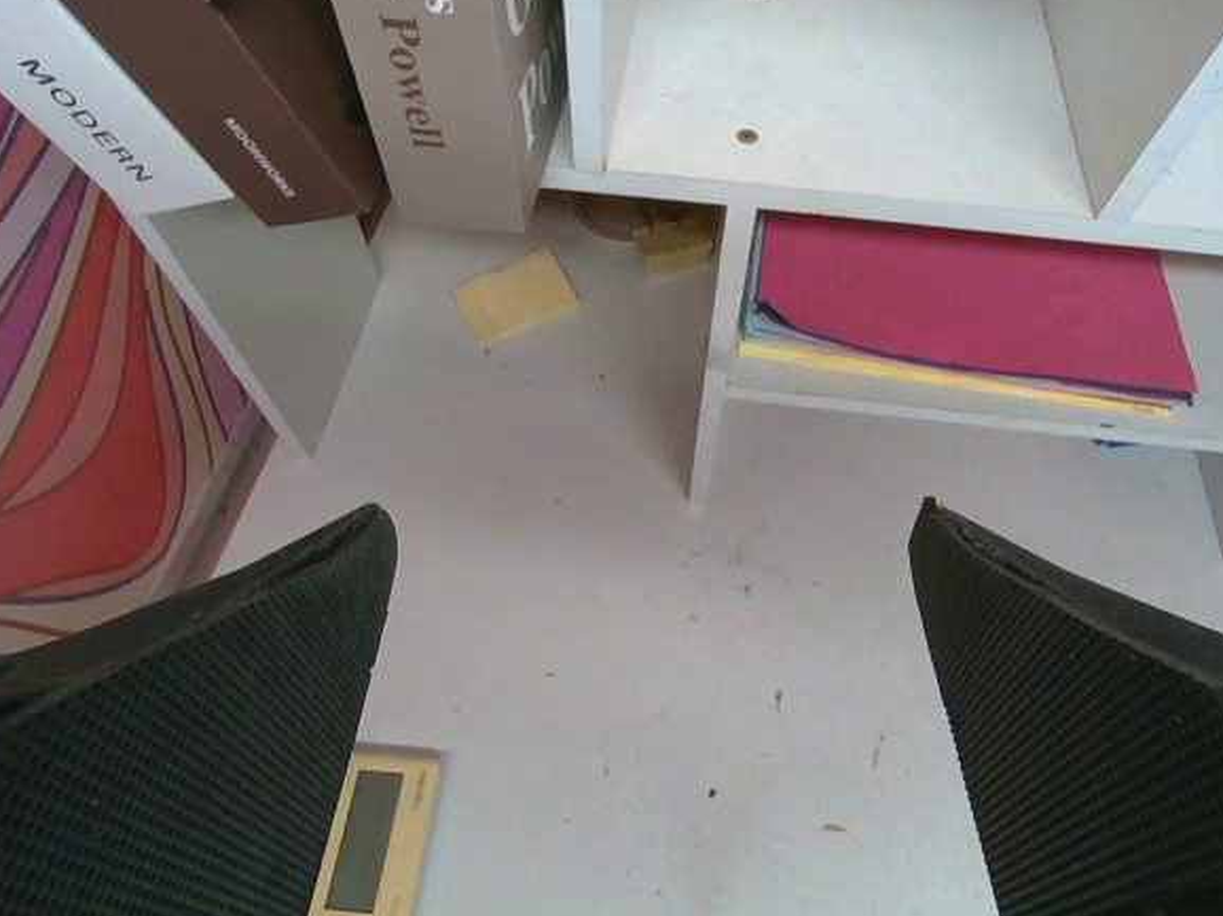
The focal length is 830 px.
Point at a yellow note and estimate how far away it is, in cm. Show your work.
Position in the image: (521, 297)
Opposite edges: (467, 320), (563, 276)
Span in the image = √((563 - 467)² + (320 - 276)²) = 106 px
True span ≈ 7.4 cm
Distance from the camera = focal length × true span / span in the image = 830 × 7.4 / 106 = 57.9 cm
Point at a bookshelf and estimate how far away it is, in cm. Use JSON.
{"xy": [1137, 102], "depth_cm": 26.9}
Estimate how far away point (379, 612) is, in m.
0.14
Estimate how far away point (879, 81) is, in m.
0.33
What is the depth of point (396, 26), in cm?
22.6
